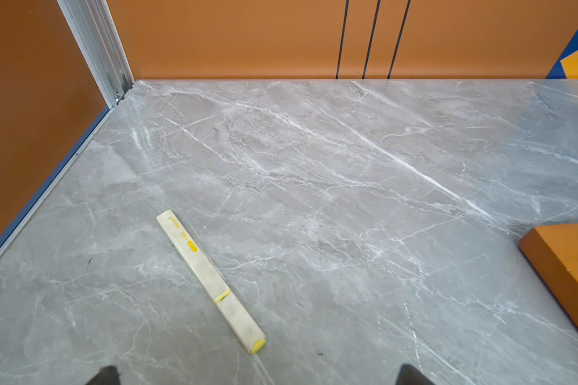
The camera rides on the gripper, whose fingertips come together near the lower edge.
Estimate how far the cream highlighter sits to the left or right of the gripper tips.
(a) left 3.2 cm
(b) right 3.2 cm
(a) left 3.2 cm
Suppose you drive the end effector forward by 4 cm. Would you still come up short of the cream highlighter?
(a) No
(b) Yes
(b) Yes
